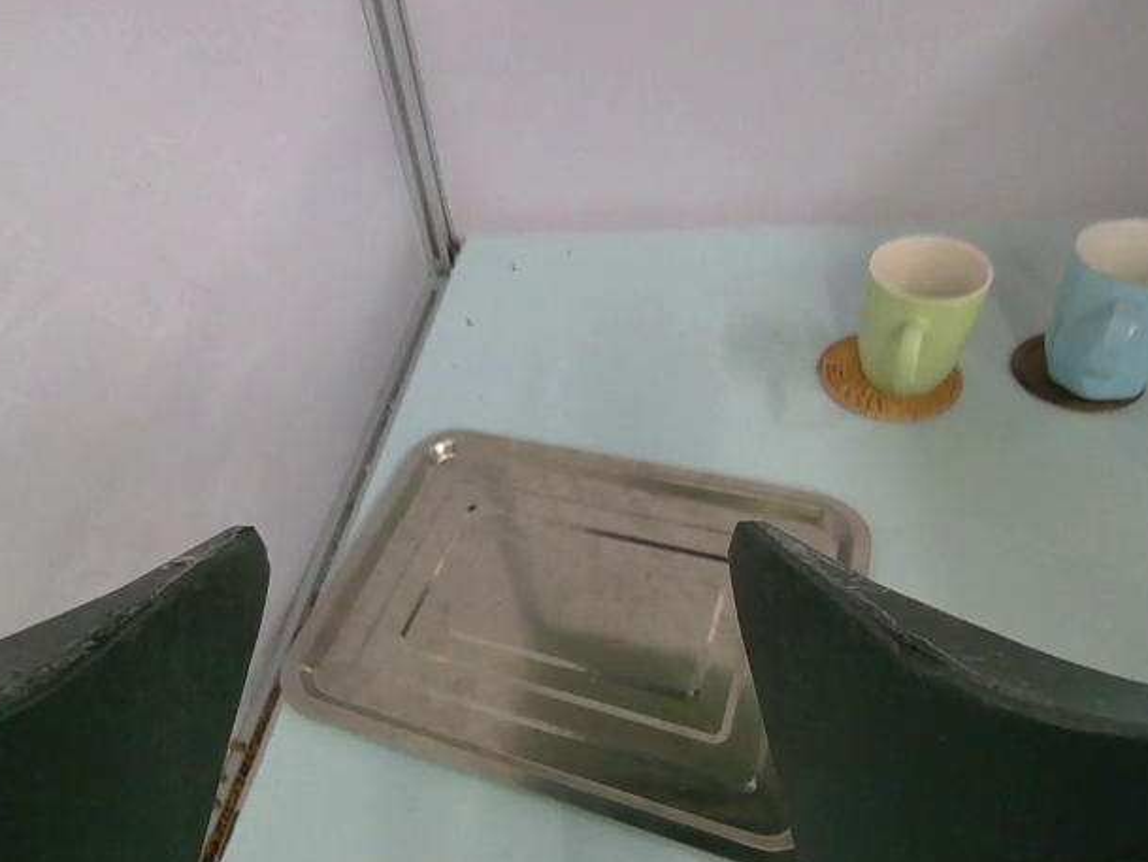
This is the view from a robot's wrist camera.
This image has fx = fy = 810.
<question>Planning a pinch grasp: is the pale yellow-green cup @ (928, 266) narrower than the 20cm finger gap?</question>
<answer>Yes.</answer>
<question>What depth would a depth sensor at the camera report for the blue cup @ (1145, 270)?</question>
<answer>56.9cm.</answer>
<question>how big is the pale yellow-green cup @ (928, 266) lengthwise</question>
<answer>12.0cm.</answer>
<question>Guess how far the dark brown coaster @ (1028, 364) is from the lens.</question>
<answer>63.9cm.</answer>
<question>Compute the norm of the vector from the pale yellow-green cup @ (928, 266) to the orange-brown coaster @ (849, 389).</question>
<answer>10.9cm.</answer>
